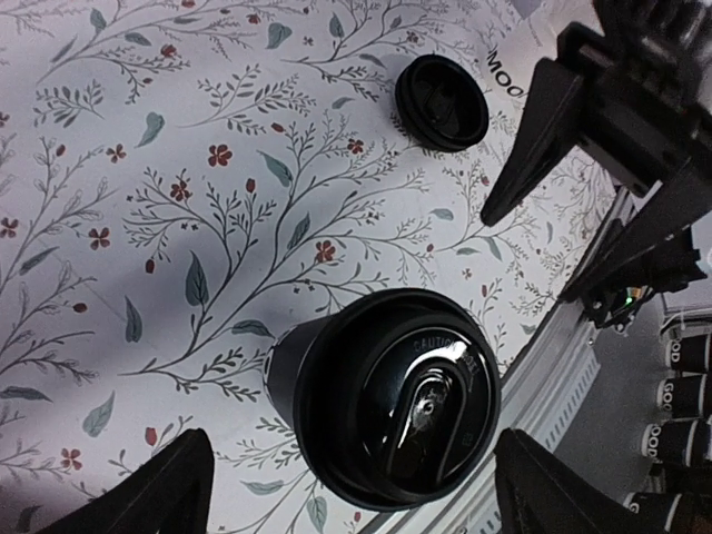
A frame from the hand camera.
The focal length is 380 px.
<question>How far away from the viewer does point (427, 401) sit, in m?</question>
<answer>0.124 metres</answer>
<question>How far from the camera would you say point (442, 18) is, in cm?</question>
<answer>37.3 centimetres</answer>
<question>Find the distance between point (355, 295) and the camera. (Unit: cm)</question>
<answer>26.3 centimetres</answer>
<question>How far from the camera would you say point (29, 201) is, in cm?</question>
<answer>16.8 centimetres</answer>
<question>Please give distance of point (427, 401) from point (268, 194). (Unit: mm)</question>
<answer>173 millimetres</answer>
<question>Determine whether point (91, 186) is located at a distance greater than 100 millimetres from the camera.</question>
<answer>Yes</answer>
